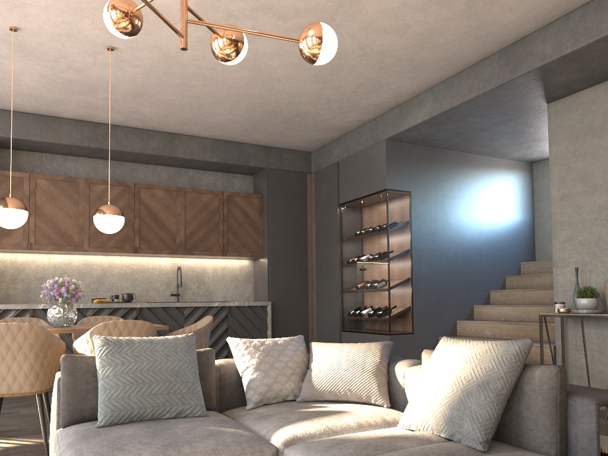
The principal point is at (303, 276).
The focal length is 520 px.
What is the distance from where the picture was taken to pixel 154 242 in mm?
6468

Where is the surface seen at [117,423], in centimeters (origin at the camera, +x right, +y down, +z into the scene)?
(-86, 68, 242)

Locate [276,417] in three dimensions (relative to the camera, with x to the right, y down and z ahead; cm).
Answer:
(-13, 70, 261)

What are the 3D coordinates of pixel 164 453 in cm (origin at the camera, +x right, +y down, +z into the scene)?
(-55, 70, 208)

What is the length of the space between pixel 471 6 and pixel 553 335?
308 cm

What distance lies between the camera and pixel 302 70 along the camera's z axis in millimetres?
4802

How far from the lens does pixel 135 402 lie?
247 cm

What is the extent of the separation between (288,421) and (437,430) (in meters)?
0.72

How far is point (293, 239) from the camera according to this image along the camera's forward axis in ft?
23.5

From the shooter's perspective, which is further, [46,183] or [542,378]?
[46,183]

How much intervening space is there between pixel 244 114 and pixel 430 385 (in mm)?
4440

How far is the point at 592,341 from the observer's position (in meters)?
4.46

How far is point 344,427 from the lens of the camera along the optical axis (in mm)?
2462

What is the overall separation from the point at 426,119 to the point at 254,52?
1.87m

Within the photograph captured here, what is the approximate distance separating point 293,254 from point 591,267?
375cm

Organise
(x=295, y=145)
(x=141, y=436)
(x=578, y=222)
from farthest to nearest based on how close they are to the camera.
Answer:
(x=295, y=145)
(x=578, y=222)
(x=141, y=436)

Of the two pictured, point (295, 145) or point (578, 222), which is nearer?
point (578, 222)

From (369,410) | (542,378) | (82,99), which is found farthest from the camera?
(82,99)

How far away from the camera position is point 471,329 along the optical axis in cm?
601

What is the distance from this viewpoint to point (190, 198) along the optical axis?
6709mm

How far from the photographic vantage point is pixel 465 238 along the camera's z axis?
6.35 m

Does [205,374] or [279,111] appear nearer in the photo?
[205,374]

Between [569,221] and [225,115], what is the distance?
12.2ft
